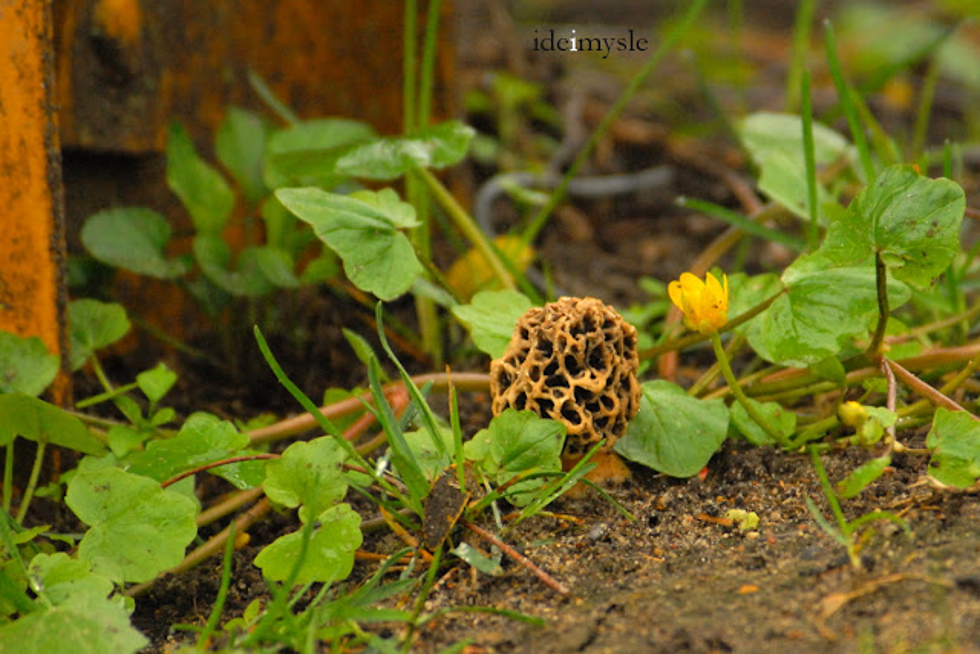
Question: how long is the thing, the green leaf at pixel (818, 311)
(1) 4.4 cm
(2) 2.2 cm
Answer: 1

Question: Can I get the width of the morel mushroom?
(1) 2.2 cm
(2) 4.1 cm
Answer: 2

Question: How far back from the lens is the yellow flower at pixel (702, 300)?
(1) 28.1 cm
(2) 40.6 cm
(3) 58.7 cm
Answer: 2

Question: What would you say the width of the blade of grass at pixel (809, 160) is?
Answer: 0.3 cm

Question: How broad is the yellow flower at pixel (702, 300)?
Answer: 1.7 cm

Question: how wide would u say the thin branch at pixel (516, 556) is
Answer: 0.2 cm

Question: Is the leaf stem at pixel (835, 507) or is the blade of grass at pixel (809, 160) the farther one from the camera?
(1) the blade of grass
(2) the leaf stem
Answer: 1

